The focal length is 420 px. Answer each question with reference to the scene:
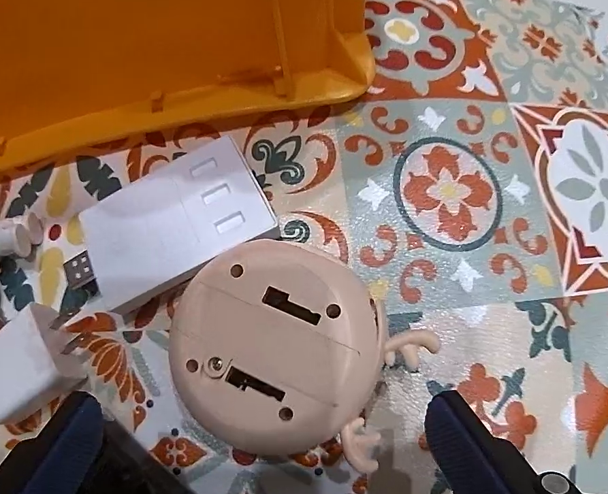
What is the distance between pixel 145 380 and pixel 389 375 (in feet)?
0.316

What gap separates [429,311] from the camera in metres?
0.159

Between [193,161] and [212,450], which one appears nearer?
[212,450]

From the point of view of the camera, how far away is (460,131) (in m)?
0.185

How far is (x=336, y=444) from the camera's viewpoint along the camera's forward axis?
14.4 cm

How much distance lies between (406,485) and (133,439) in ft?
0.353

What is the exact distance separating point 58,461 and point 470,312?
150mm

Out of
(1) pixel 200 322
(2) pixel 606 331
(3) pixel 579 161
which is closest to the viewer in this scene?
(1) pixel 200 322

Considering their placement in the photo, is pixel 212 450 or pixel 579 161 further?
pixel 579 161

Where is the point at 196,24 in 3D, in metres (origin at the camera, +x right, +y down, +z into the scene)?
(-0.039, -0.086, 0.141)

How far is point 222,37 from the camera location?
0.495ft

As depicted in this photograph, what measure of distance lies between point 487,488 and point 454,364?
79 millimetres

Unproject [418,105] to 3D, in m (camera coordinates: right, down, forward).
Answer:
(0.056, -0.068, 0.190)

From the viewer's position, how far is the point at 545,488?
0.065m

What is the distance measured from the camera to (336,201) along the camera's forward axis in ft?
0.575

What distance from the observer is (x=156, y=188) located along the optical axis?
0.536ft

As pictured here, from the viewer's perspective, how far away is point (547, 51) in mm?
203

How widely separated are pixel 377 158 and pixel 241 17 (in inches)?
3.25

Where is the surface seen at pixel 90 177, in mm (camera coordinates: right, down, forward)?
(-104, -36, 187)

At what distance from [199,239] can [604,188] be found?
19.6cm

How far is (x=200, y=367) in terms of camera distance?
124 millimetres

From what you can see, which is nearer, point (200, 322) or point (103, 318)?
point (200, 322)

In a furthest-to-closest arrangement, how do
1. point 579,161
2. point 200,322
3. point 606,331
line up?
point 579,161
point 606,331
point 200,322
